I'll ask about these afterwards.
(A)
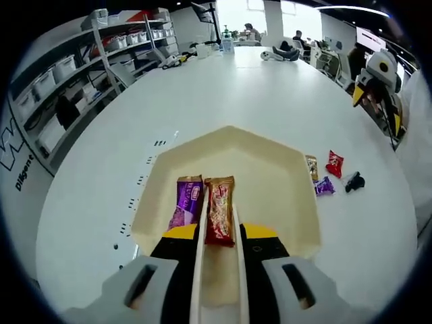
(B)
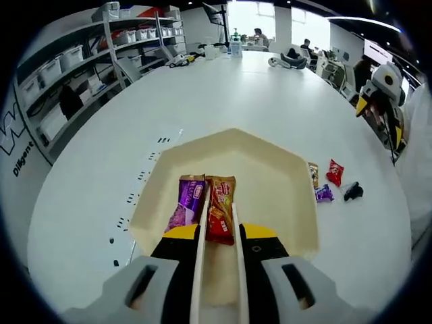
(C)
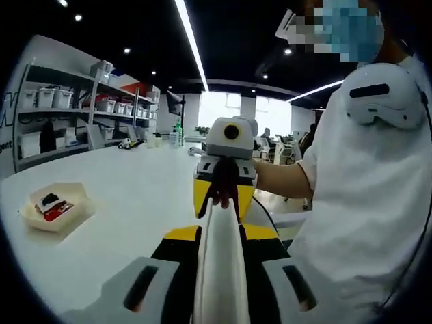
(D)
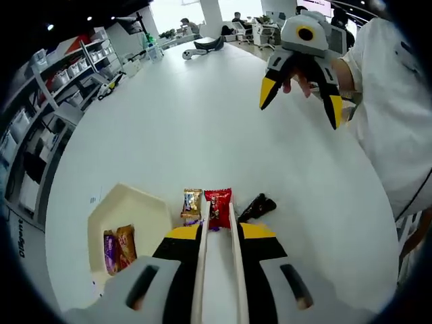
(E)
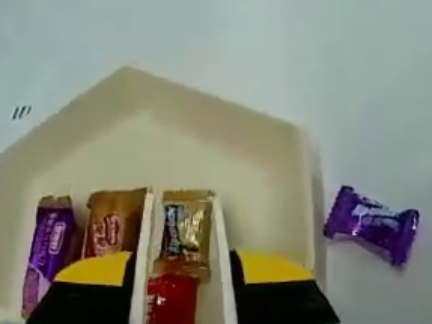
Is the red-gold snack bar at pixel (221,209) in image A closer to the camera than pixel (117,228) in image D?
Yes
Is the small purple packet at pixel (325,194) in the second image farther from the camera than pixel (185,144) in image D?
No
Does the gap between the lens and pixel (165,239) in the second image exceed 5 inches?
No
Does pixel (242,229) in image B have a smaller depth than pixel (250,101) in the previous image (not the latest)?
Yes
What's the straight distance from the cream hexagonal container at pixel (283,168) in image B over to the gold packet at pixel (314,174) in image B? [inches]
2.1 inches
